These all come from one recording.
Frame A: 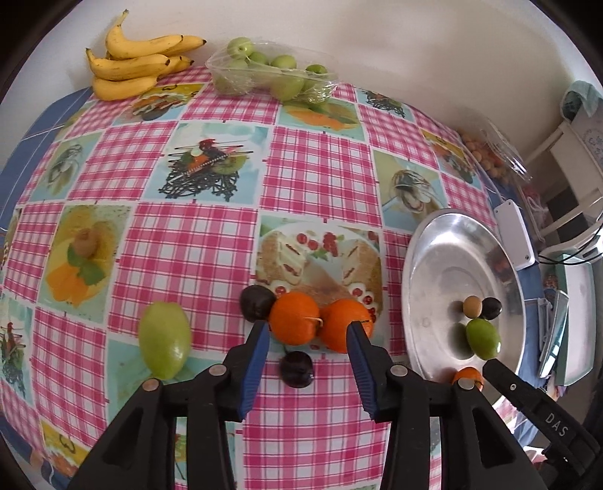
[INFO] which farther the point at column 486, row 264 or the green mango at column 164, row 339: the point at column 486, row 264
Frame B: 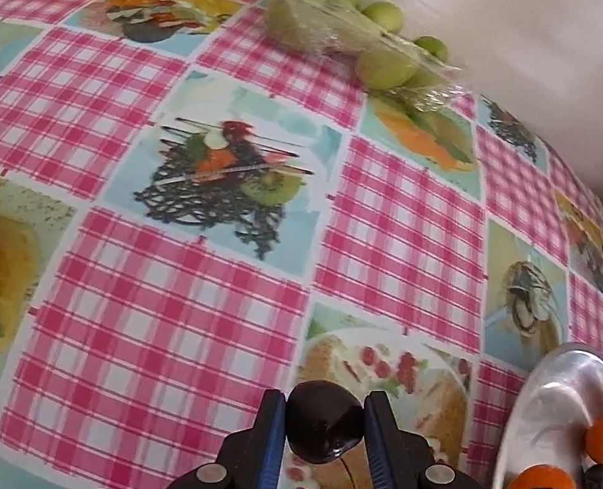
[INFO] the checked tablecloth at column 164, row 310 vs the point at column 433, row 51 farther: the point at column 433, row 51
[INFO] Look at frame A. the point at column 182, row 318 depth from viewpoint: 0.13 m
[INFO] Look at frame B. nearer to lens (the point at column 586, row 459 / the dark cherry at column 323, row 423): the dark cherry at column 323, row 423
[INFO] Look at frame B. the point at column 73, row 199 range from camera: 0.18 m
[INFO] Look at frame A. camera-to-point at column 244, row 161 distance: 0.21 m
